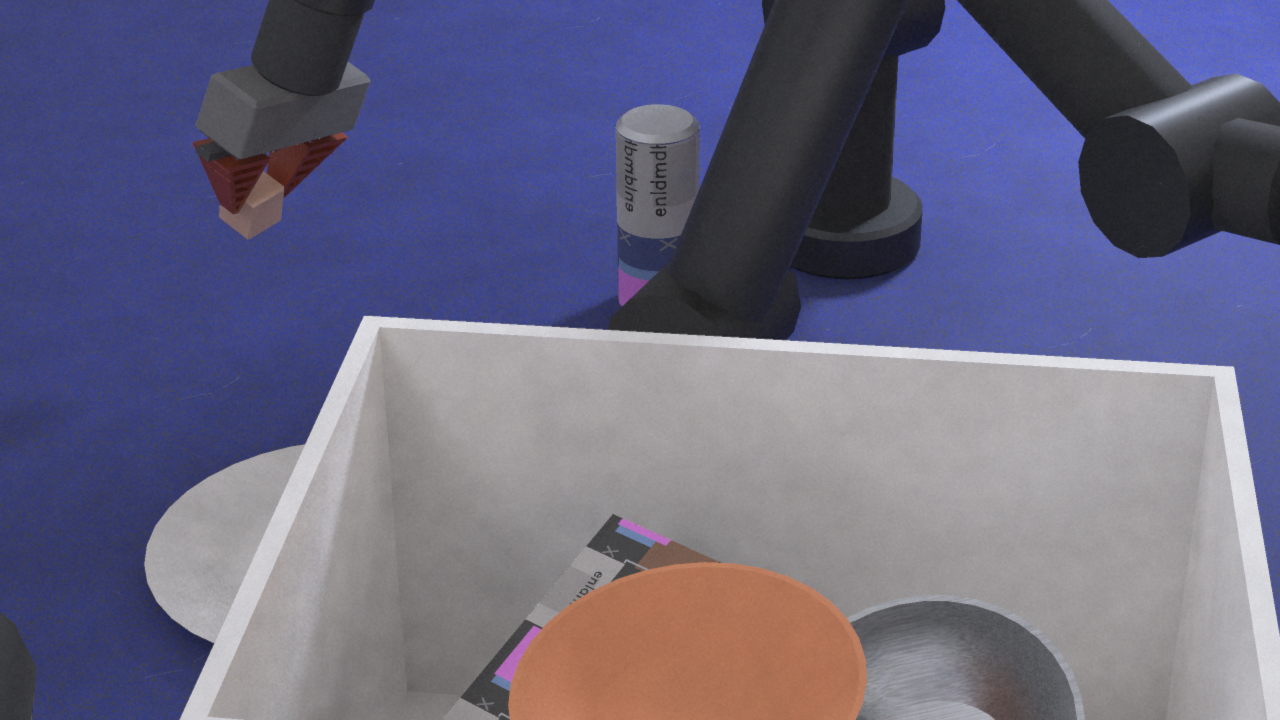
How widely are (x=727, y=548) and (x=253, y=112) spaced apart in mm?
426

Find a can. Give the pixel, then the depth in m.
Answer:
[653,189], 1.470 m

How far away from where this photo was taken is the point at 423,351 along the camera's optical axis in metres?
1.089

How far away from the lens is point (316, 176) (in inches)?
67.19

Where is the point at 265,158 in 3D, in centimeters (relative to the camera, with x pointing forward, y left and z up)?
(140.4, 22.6, 12.1)

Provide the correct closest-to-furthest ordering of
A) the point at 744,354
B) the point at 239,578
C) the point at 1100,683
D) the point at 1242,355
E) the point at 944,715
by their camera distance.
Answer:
the point at 944,715 < the point at 744,354 < the point at 1100,683 < the point at 239,578 < the point at 1242,355

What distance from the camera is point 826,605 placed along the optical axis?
95.4cm

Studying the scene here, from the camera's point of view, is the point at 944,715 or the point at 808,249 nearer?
the point at 944,715

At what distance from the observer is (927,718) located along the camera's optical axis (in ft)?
3.174

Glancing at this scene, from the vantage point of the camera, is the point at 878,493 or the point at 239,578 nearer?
the point at 878,493

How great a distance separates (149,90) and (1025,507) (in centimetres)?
97.9

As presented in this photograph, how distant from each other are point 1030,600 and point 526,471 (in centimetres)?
24.9

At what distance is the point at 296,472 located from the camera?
0.982 meters

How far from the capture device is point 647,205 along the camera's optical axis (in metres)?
1.476

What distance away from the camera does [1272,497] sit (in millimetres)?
1345

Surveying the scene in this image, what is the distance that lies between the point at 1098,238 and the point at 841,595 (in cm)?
56.8

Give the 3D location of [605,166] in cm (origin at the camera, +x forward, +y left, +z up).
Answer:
(171.7, 2.5, 14.3)

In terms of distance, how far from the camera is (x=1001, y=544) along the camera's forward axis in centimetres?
110.3
